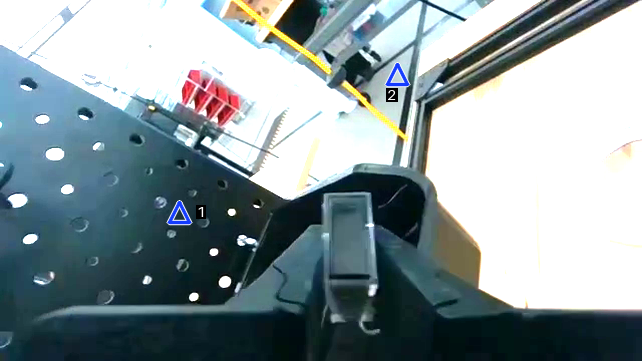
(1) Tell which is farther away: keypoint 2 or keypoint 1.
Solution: Probably keypoint 2.
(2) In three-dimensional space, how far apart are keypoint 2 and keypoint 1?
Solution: ~262 centimetres
